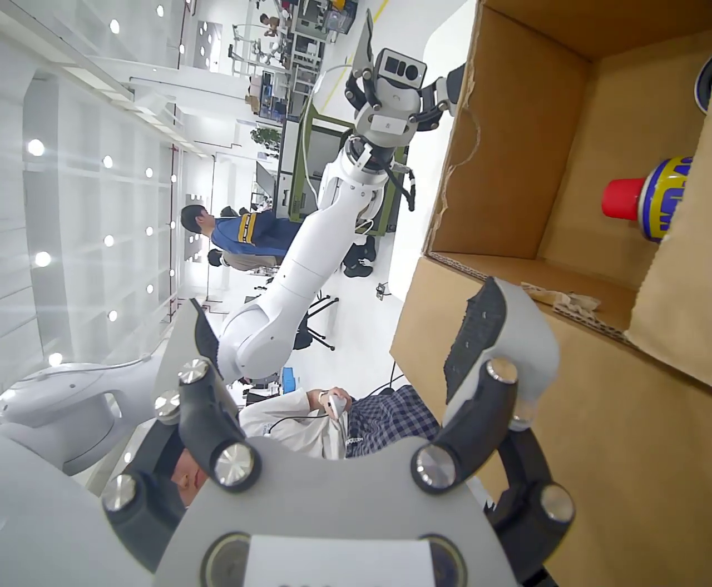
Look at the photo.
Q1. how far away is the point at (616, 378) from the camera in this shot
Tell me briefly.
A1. I'd say 112 mm.

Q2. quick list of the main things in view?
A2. robot arm, grippers, cardboard box, spray can, people

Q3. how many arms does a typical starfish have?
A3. usually five

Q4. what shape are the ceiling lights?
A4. small and round

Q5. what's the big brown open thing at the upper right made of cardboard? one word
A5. box

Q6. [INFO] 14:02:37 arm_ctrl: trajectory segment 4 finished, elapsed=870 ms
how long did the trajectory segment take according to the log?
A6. It took 870 ms.

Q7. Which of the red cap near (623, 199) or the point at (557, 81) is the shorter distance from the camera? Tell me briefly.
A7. I'd say the red cap near (623, 199).

